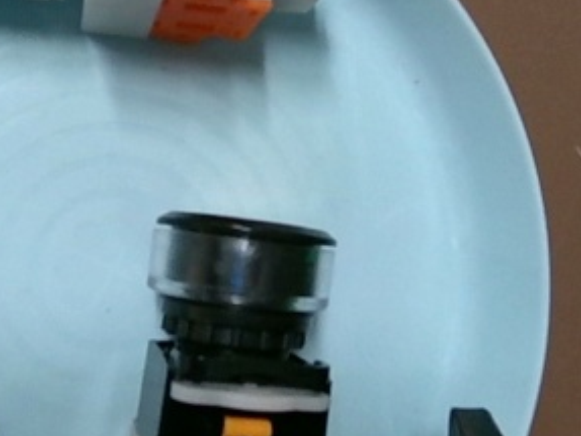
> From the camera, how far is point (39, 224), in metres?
0.156 metres or so.
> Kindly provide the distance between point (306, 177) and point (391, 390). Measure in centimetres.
I get 5.0 centimetres.
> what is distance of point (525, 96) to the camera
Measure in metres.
The camera is 0.195 metres from point (525, 96).
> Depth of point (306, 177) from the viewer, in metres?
Somewhere near 0.173 metres.
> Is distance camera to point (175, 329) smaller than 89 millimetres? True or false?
False
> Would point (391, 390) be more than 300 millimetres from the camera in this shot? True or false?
False
